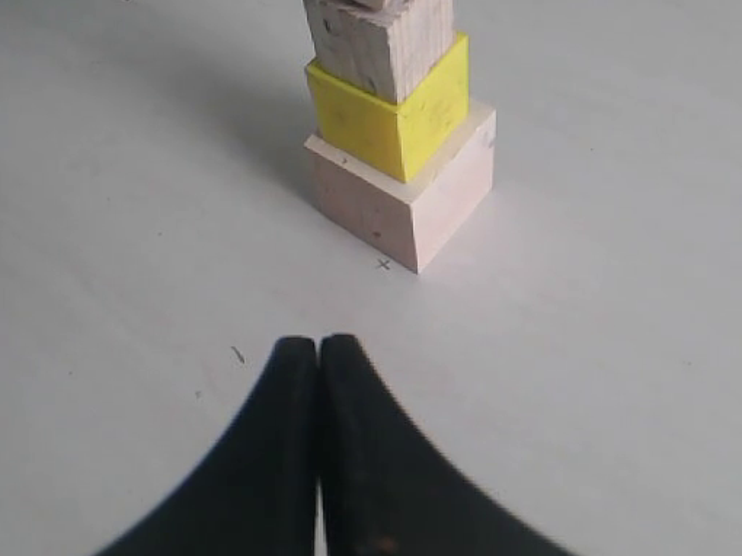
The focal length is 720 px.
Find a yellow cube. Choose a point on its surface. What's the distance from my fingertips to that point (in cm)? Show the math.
Where the fingertips would meet: at (318, 389), depth ≈ 12.0 cm
Yellow cube: at (393, 137), depth ≈ 36.6 cm
Ahead = object depth − fingertip depth = 36.6 − 12.0 = 24.6 cm
Right of the fingertips ≈ 4.1 cm
Down from the fingertips ≈ -6.0 cm
Distance = √(ahead² + right² + down²) = √(24.6² + 4.1² + (-6.0)²) = 25.7 cm
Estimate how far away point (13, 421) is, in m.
0.443
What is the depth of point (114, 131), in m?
0.570
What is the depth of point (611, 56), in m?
0.532
